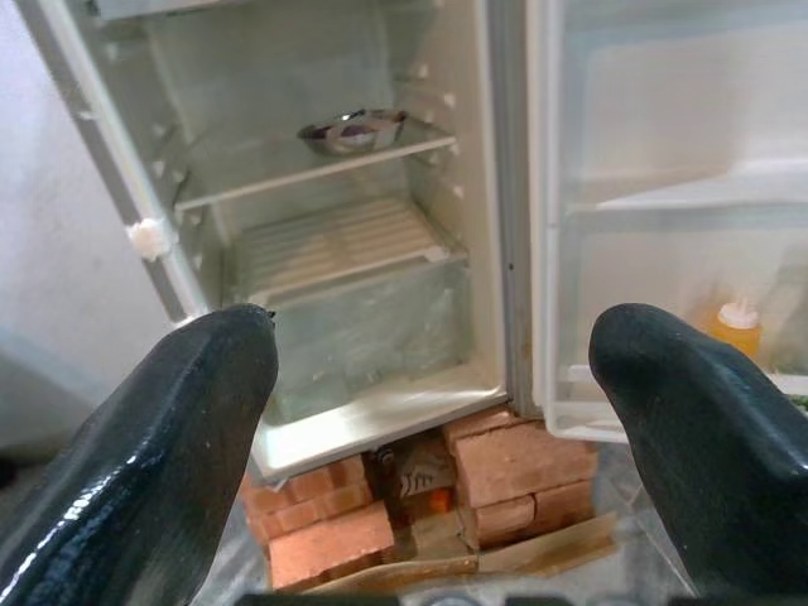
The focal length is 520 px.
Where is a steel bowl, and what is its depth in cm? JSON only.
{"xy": [362, 131], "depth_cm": 68.1}
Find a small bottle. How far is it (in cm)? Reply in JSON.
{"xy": [736, 325], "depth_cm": 59.0}
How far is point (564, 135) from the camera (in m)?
0.49
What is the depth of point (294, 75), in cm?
83.3
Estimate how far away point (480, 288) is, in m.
0.79
